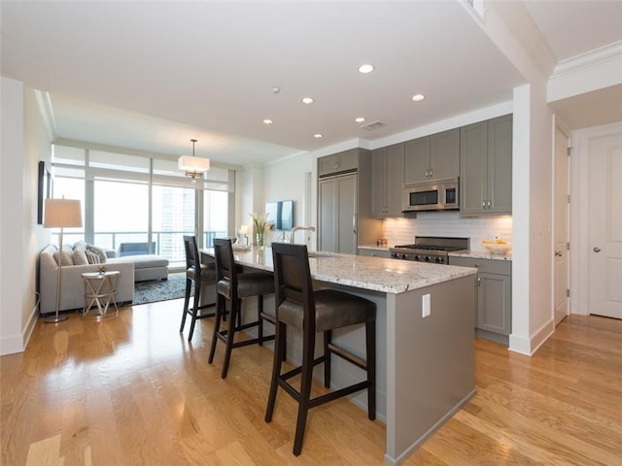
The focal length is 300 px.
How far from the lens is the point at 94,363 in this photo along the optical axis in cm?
257

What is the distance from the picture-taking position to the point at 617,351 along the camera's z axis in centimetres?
281

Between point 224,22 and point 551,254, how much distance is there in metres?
3.86

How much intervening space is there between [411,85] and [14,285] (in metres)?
4.16

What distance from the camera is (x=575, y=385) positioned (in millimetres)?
2219

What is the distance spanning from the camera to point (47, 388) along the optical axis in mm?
2160

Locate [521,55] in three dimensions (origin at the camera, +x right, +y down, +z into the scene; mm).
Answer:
(1789, -1508, 2541)

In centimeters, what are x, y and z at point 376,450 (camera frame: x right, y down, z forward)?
(35, 116, 158)

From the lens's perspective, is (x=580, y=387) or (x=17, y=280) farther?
(x=17, y=280)

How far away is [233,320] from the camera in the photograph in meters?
2.32

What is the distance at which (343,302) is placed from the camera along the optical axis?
1.72m

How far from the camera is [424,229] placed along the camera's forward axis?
14.1 ft

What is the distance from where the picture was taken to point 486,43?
7.10 feet

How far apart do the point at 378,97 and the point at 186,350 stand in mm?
3136

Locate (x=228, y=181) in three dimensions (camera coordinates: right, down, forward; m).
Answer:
(-2.29, -1.45, 8.33)

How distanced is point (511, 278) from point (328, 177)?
300 cm

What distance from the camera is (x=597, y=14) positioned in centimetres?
229

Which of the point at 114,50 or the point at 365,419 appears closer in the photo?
the point at 365,419

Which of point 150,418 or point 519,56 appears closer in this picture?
point 150,418

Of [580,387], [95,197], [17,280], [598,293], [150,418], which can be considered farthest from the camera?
[95,197]

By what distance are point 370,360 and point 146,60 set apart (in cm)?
276

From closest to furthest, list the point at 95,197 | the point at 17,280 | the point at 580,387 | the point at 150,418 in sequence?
the point at 150,418 → the point at 580,387 → the point at 17,280 → the point at 95,197

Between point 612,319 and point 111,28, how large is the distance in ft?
19.6
